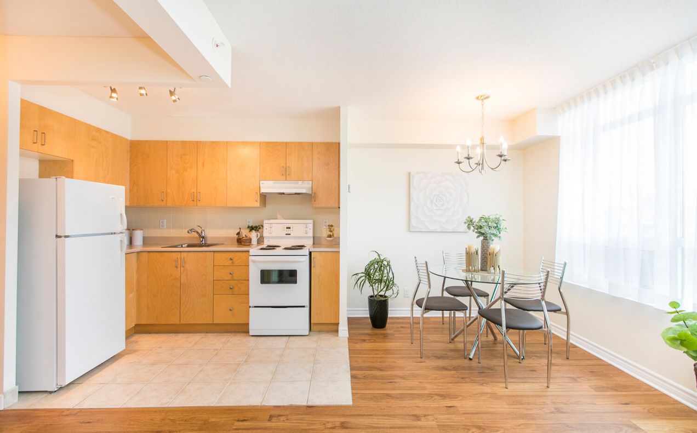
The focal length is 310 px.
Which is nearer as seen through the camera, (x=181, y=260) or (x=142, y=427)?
(x=142, y=427)

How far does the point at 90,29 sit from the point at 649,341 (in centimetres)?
463

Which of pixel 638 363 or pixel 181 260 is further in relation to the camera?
pixel 181 260

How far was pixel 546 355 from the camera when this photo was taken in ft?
9.43

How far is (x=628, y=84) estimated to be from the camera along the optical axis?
2.60m

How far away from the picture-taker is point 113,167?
3.42 metres

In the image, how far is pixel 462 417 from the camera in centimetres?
199

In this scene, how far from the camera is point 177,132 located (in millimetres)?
3816

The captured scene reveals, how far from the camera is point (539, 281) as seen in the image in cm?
244

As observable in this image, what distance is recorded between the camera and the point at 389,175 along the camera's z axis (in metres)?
4.07

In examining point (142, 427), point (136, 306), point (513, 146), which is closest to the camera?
point (142, 427)

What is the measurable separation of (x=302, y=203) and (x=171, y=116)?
193 centimetres

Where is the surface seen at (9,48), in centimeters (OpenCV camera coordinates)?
(-232, -115, 210)

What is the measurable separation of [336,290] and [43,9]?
3.13 metres

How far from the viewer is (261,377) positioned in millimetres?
2484

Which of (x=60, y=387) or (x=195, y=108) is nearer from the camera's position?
(x=60, y=387)

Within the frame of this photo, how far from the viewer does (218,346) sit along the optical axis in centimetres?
311

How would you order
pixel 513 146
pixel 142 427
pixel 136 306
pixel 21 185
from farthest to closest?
pixel 513 146 → pixel 136 306 → pixel 21 185 → pixel 142 427

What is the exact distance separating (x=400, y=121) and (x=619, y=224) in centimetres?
241

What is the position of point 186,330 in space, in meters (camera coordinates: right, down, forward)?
(-1.83, 1.28, 3.46)

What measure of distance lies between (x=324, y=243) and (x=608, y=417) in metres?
2.98

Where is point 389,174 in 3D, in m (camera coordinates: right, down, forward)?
(0.54, -0.56, 4.07)

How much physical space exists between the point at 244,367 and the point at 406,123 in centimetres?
318
